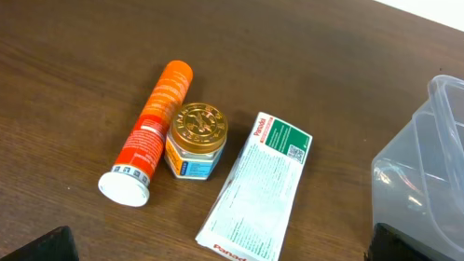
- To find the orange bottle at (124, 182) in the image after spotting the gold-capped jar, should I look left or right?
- Left.
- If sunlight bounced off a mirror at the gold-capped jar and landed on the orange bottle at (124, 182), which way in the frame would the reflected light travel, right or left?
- Left.
